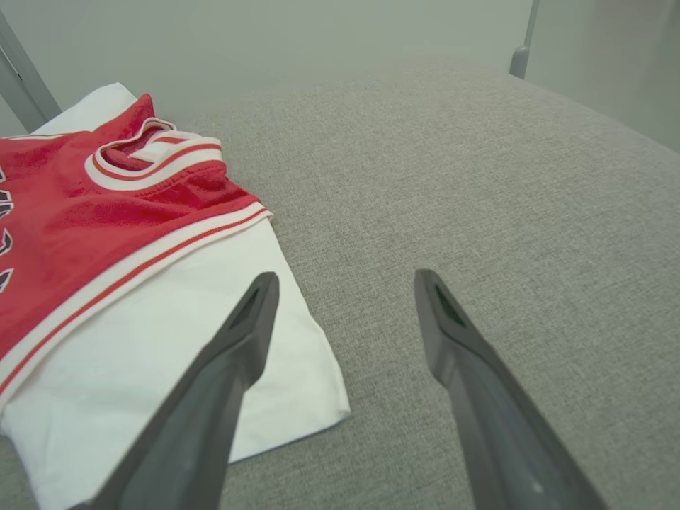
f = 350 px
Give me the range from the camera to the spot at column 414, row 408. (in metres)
0.131 m
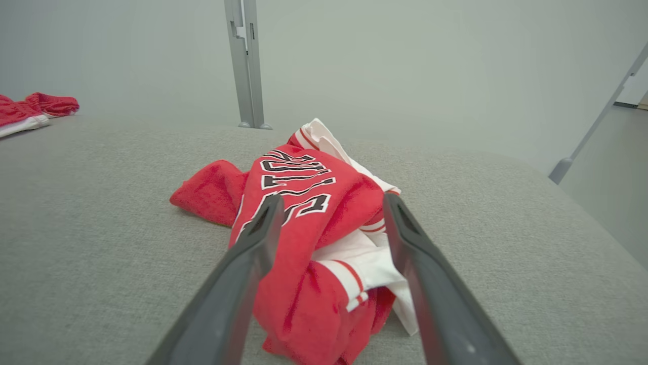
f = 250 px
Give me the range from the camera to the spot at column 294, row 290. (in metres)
0.117 m
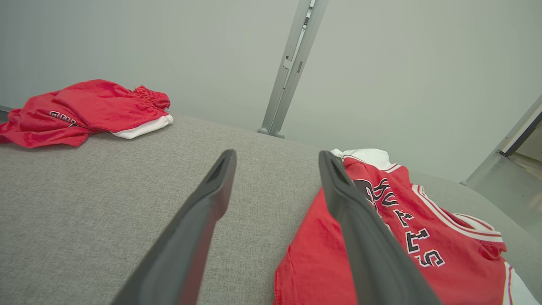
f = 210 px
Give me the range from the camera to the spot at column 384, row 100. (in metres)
0.731 m
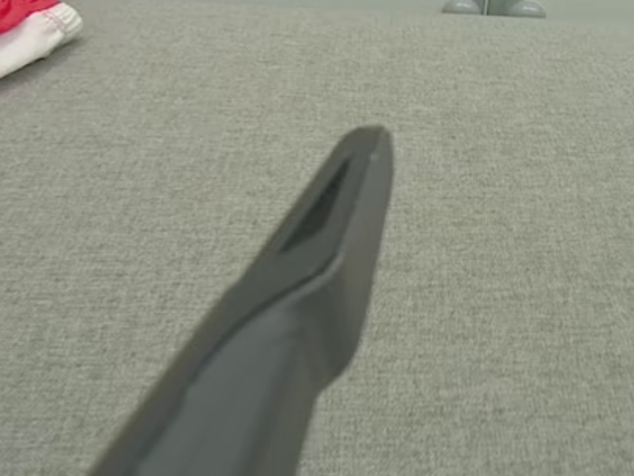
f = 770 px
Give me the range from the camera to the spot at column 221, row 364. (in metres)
0.076 m
